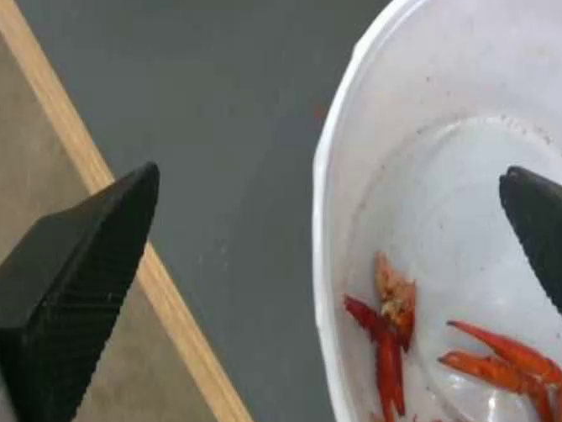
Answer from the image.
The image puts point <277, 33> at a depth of 28.7 centimetres.
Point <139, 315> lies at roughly 102.9 centimetres from the camera.
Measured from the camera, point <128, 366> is 100.1 centimetres away.
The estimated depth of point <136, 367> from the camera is 100.0 centimetres.
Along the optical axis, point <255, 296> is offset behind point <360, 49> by 6.5 centimetres.
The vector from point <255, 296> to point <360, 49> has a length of 12.3 centimetres.
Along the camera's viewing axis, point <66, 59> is 28.5 centimetres out.
